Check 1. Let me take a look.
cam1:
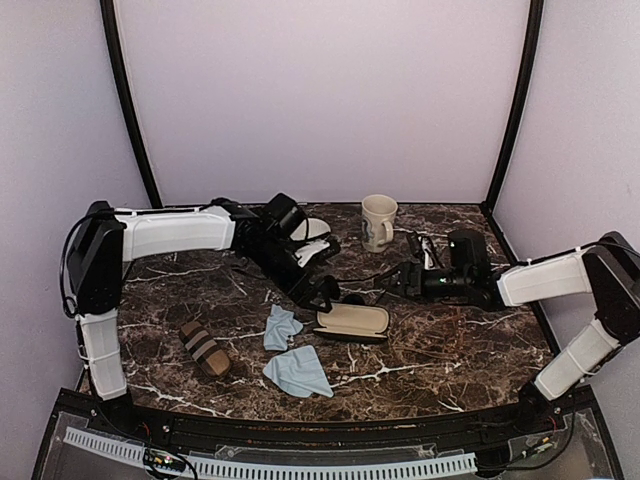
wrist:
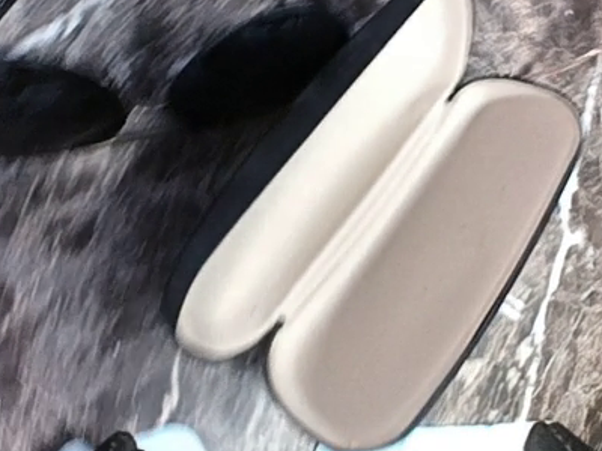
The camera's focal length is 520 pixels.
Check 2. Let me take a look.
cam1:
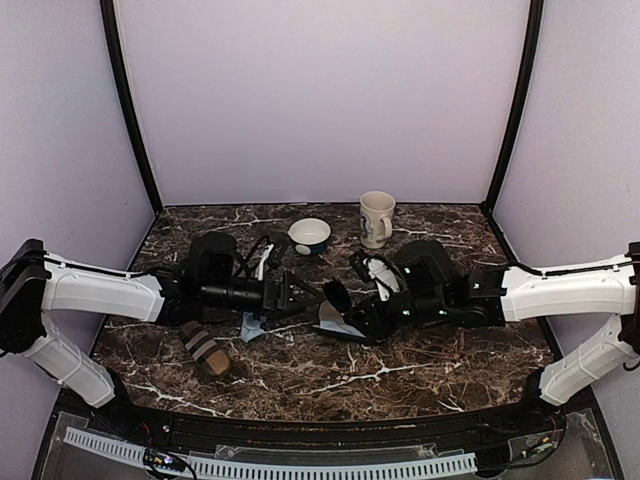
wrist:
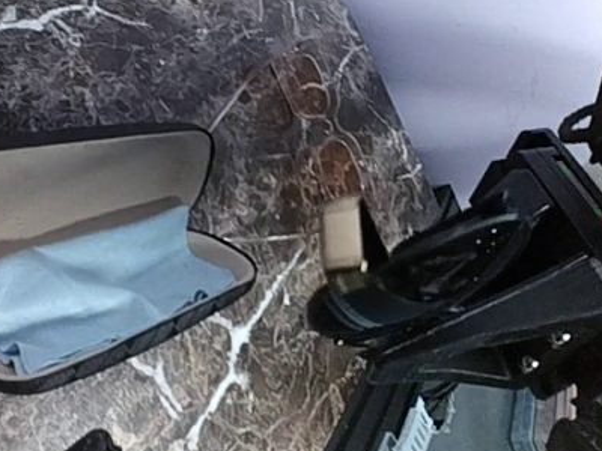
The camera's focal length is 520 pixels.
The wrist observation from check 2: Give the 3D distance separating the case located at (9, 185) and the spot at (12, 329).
Approx. 5.6 cm.

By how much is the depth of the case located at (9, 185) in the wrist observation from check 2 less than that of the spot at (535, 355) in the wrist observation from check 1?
4.9 cm.

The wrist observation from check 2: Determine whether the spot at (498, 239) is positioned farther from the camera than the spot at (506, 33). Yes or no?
No.

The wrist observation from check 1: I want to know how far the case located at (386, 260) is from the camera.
Approx. 19.0 cm.

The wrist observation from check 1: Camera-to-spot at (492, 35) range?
Approx. 22.2 cm.

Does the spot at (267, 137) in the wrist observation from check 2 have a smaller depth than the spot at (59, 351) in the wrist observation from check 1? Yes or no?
No.

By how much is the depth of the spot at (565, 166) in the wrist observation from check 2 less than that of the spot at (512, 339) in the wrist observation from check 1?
4.6 cm.

